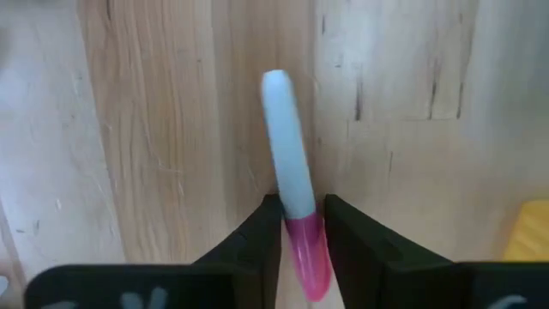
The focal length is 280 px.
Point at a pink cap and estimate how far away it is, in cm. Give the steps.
Pixel: (310, 257)
Opposite edges: (294, 261), (328, 254)
Size in pixels = √((328 − 294)² + (261 − 254)²) = 35 px
Actual size ≈ 1.2 cm
Depth = focal length × actual size / size in pixels = 280 × 1.2 / 35 = 9.6 cm
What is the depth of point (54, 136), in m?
0.085
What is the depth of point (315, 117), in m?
0.084
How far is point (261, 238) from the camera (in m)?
0.070
